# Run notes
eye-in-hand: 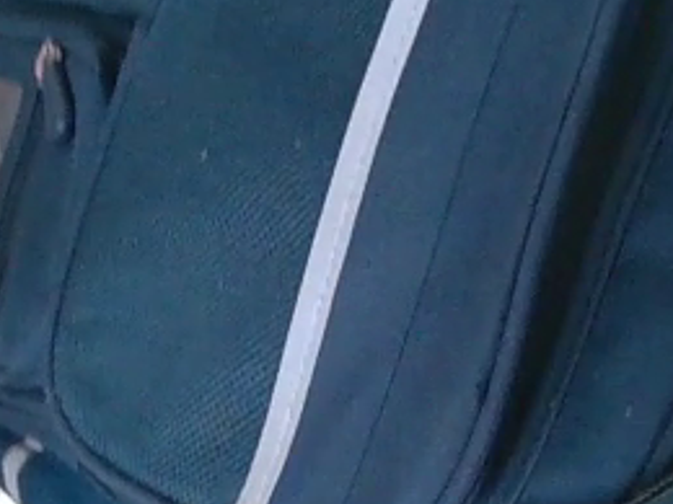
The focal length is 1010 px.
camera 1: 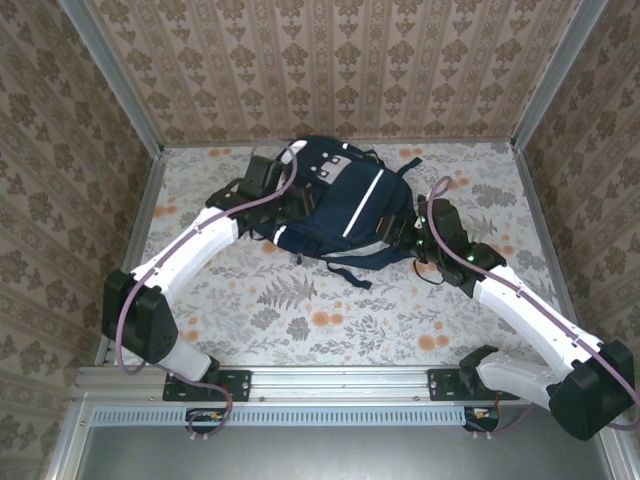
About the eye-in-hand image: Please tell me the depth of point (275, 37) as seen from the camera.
Roughly 26.1 centimeters

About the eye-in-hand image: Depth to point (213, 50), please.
Roughly 27.6 centimeters

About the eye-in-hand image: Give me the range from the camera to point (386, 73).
Roughly 23.0 centimeters

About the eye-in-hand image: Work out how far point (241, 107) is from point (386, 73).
Roughly 4.7 centimeters

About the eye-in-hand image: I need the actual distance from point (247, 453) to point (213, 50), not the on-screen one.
Roughly 10.9 centimeters

